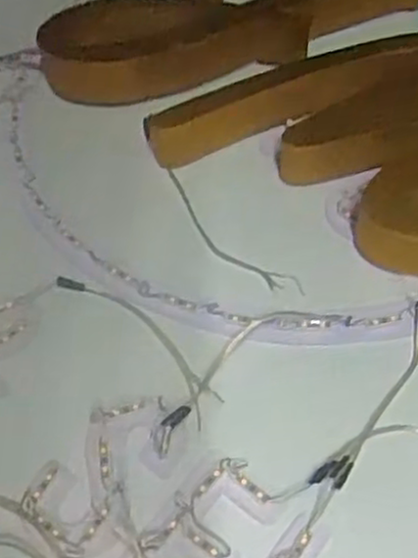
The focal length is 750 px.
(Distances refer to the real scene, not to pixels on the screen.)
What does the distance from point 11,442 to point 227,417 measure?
0.446 ft

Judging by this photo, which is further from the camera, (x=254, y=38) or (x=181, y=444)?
(x=254, y=38)

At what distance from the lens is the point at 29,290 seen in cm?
53.5

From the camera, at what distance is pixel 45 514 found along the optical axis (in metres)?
0.443

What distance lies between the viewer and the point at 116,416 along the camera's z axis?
47.6cm

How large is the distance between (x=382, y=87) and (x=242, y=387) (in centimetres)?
27.2

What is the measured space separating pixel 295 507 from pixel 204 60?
38.6 centimetres

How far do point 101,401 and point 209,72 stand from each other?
0.314 meters

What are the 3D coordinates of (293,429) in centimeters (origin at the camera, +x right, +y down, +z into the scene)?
(5.3, 9.5, 47.2)

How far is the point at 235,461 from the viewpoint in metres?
0.455

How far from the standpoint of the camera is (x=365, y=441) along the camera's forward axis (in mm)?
463

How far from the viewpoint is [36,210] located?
0.581 metres

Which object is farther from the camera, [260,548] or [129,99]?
[129,99]

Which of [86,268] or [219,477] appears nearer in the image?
[219,477]

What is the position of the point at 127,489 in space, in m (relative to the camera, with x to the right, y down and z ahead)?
(-0.049, 0.127, 0.450)

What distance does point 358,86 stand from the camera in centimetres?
60.2

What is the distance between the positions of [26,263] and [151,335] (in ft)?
0.370

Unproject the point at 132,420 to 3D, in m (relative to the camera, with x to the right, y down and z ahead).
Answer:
(-0.048, 0.089, 0.475)

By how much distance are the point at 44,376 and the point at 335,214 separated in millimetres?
239

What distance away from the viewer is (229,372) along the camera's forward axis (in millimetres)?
491

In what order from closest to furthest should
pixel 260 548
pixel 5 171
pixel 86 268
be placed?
pixel 260 548
pixel 86 268
pixel 5 171

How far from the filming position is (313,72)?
60.5 cm

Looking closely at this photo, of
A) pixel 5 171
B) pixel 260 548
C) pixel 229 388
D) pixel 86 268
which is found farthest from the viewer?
pixel 5 171
